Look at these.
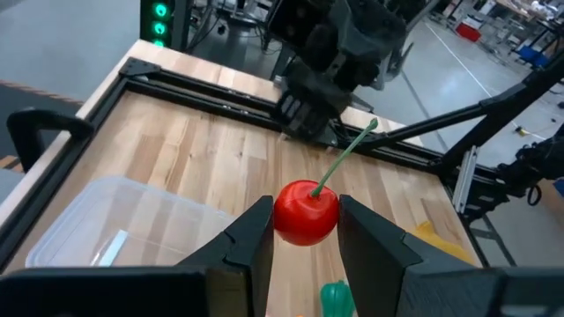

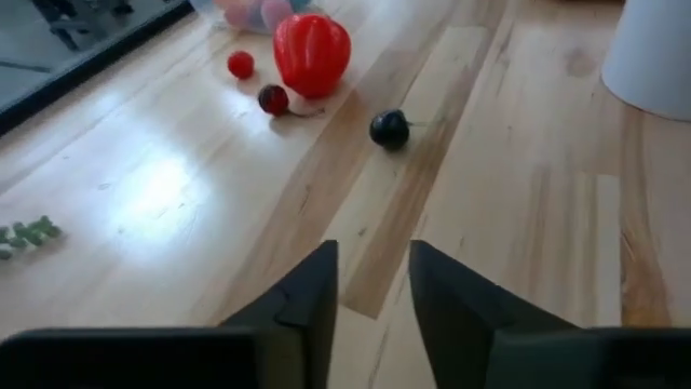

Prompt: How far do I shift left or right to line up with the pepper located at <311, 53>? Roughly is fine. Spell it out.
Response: Left four centimetres

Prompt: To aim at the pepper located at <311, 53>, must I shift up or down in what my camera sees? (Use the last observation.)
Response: Up

